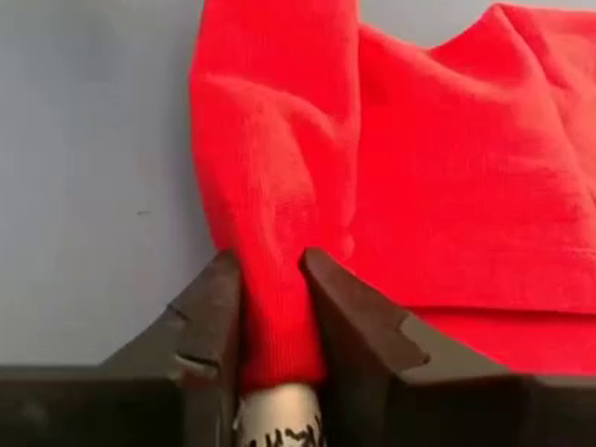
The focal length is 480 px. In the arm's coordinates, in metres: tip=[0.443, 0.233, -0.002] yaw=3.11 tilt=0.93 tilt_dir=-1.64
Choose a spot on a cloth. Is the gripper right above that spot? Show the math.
Cloth: pixel (478, 161)
Going straight down, the gripper lands at: (275, 264)
Offset right in the picture: about 0.058 m
Offset up in the picture: about 0.032 m
Picture right, in the arm's axes = (cos(yaw), sin(yaw)) = (cos(3.11), sin(3.11)) = (-1.000, 0.032)
Picture up, in the arm's axes = (-sin(yaw), cos(yaw)) = (-0.032, -1.000)
Move = offset right * picture right + offset up * picture up = 0.058 * (-1.000, 0.032) + 0.032 * (-0.032, -1.000) = (-0.059, -0.030) m
Target = tip + move = (0.443, 0.233) + (-0.059, -0.030) = (0.384, 0.203) m
Length of the move = sqrt((-0.059)^2 + (-0.030)^2) = 0.066 m
Lined up (within 0.02 m)? 0.066 >= 0.02, so no
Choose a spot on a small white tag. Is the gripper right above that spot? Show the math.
Small white tag: pixel (278, 416)
Going straight down, the gripper lands at: (275, 264)
Offset right in the picture: about -0.003 m
Offset up in the picture: about -0.033 m
Picture right, in the arm's axes = (cos(yaw), sin(yaw)) = (cos(3.11), sin(3.11)) = (-1.000, 0.032)
Picture up, in the arm's axes = (-sin(yaw), cos(yaw)) = (-0.032, -1.000)
Move = offset right * picture right + offset up * picture up = -0.003 * (-1.000, 0.032) + (-0.033) * (-0.032, -1.000) = (0.004, 0.033) m
Target = tip + move = (0.443, 0.233) + (0.004, 0.033) = (0.447, 0.266) m
Length of the move = sqrt(0.004^2 + 0.033^2) = 0.033 m
Lined up (within 0.02 m)? 0.033 >= 0.02, so no
